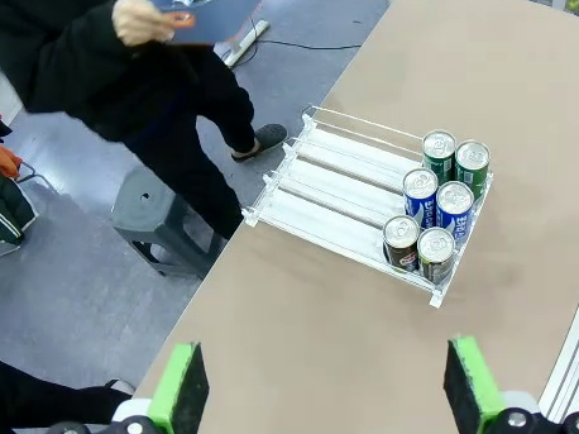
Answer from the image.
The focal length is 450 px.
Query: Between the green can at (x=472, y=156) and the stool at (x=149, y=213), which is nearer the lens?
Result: green can
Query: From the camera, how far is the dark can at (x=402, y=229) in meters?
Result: 0.632
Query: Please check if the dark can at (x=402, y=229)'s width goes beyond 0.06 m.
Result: no
